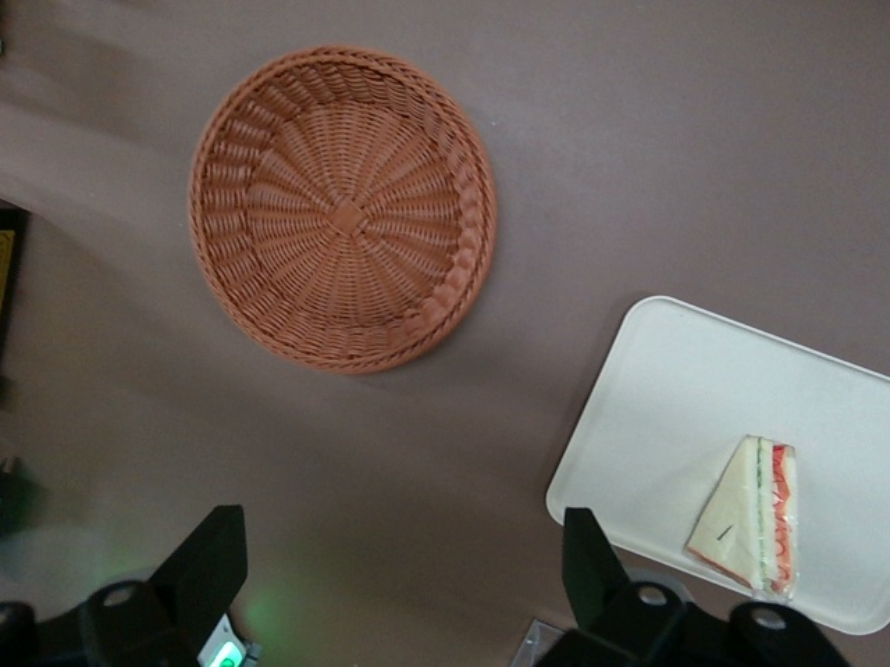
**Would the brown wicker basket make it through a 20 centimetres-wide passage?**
No

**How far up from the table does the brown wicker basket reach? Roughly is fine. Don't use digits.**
Six centimetres

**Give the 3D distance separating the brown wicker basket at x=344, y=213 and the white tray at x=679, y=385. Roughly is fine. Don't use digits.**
Thirty-seven centimetres

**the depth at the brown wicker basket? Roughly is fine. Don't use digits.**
Fifty-three centimetres

